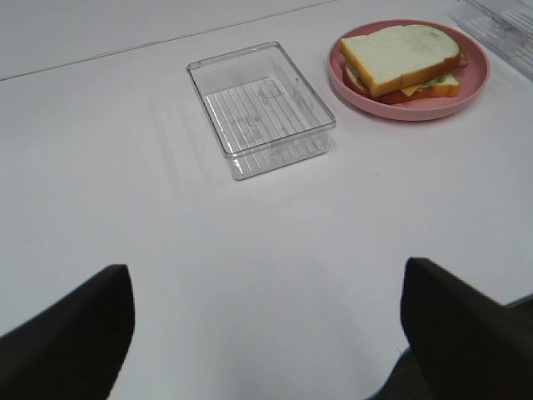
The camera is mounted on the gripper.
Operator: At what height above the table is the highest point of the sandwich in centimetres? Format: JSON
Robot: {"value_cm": 5.1}
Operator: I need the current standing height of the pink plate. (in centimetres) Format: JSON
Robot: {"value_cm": 3.1}
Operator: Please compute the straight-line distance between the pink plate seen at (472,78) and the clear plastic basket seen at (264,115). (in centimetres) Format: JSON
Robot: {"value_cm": 27.9}
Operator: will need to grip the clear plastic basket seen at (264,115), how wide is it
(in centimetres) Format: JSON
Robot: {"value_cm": 13.7}
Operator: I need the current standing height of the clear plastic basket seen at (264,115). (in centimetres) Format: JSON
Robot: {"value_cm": 4.8}
